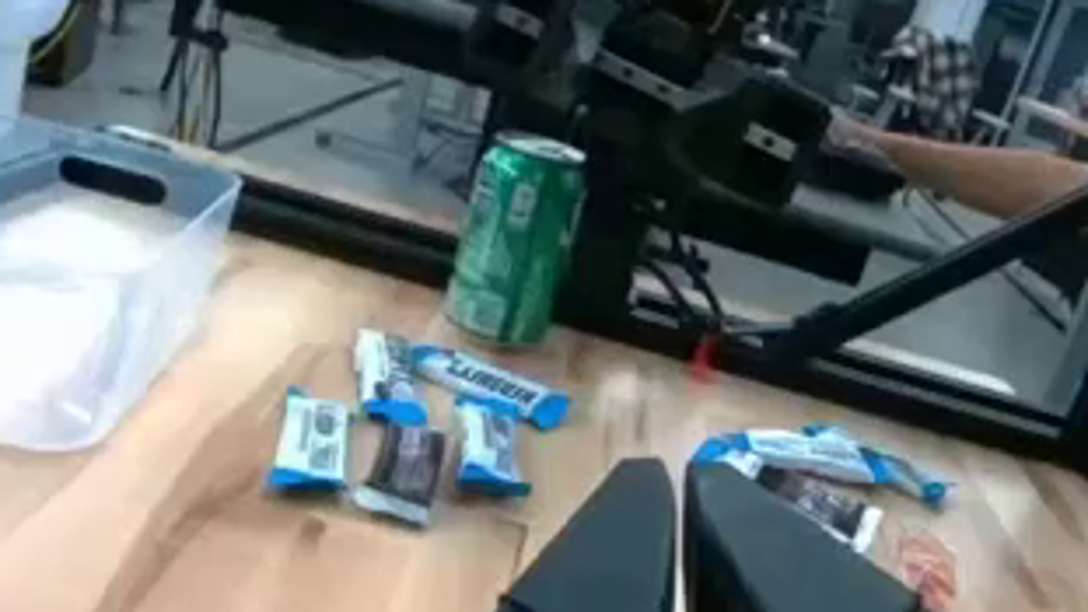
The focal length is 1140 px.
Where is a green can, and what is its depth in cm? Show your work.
Pixel: (523, 211)
Edges: (463, 226), (568, 253)
Apparent span = √((568 - 463)² + (253 - 226)²) = 108 px
True span ≈ 6.4 cm
Depth = focal length × true span / apparent span = 1140 × 6.4 / 108 = 67.6 cm
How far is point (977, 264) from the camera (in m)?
0.736
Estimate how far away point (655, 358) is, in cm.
74.2
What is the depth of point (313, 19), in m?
1.101
